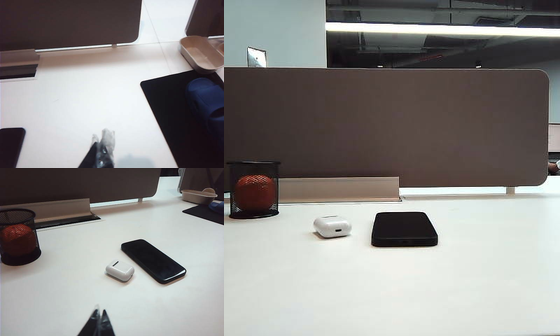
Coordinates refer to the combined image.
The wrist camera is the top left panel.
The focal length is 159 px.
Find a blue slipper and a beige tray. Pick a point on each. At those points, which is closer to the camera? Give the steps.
Blue slipper: pixel (206, 101), depth ≈ 46.0 cm
Beige tray: pixel (201, 52), depth ≈ 66.4 cm
Compare the depths: 46.0 < 66.4
Closer: blue slipper
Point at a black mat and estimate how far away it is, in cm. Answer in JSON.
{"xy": [168, 105], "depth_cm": 52.1}
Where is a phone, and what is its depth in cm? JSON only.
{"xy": [10, 145], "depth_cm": 44.8}
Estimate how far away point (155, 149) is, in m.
0.441
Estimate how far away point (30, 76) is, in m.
0.617
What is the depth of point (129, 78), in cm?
59.7
